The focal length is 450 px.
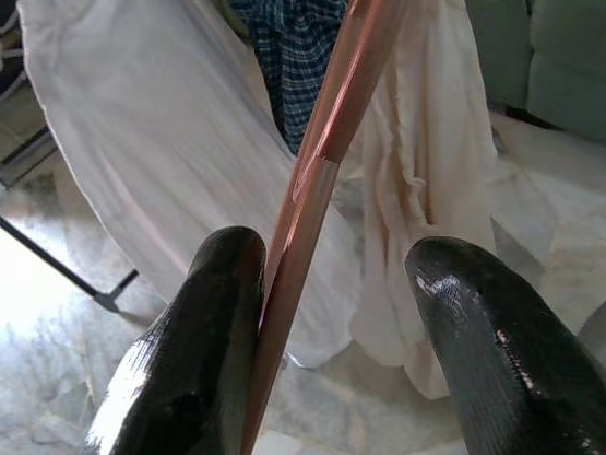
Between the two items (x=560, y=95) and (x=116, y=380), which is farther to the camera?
(x=560, y=95)

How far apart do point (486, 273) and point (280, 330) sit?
4.0 centimetres

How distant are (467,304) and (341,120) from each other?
49mm

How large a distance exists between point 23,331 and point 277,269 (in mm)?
1215

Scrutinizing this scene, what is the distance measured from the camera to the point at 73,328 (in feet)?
3.44

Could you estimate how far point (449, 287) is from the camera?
0.260 ft

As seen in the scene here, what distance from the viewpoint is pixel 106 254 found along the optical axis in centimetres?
115.7

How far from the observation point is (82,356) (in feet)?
3.29

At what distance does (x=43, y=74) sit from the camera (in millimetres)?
319

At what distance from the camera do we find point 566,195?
0.93 metres

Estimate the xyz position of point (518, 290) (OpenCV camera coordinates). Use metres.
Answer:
(0.034, 0.010, 0.069)

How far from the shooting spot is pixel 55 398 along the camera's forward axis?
960 mm

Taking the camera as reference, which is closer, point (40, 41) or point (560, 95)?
point (40, 41)

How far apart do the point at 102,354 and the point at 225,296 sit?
1.05 metres

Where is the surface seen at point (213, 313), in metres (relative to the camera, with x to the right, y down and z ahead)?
(-0.013, 0.013, 0.067)

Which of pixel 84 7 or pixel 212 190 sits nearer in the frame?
pixel 84 7

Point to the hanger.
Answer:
[321, 153]

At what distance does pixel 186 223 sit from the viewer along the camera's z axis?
0.43m
